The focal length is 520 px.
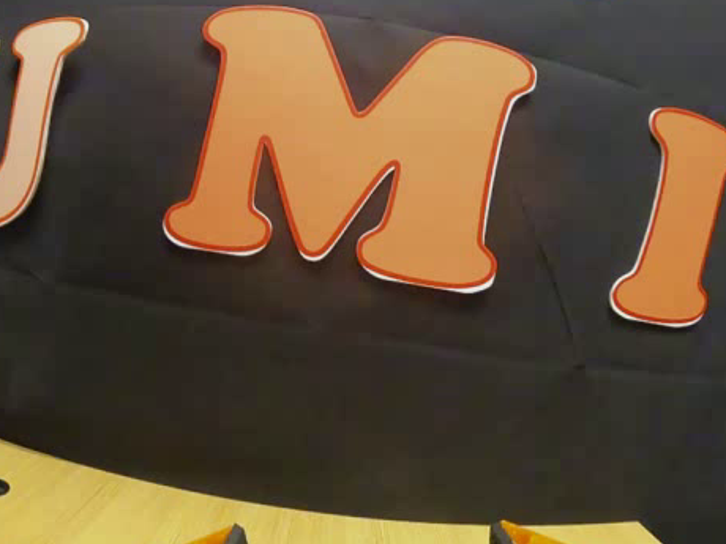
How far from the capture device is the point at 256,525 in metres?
0.56

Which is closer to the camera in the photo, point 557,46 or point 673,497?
point 557,46

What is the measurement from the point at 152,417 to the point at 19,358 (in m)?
0.21

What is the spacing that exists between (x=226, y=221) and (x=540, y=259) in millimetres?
343

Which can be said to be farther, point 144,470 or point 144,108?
point 144,470

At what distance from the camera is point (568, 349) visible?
55.3cm

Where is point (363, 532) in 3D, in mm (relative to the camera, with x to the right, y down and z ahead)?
(1, 388, 585)

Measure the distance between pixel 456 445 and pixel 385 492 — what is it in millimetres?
123

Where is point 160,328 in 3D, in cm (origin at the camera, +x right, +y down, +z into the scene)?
(-23.4, 7.1, 54.7)

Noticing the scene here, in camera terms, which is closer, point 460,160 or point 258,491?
point 460,160

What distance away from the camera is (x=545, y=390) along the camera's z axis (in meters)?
0.56

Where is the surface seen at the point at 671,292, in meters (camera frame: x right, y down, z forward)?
(0.381, 0.022, 0.541)

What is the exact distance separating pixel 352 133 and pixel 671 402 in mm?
559

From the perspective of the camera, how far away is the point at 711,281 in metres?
0.54

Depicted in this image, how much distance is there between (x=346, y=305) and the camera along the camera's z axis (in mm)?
542

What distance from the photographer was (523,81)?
50.5 cm

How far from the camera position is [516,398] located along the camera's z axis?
0.57 meters

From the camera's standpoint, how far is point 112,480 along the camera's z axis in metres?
0.59

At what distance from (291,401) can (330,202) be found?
0.26 meters

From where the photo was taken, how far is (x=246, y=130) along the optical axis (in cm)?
50.8

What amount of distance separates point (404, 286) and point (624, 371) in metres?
0.31
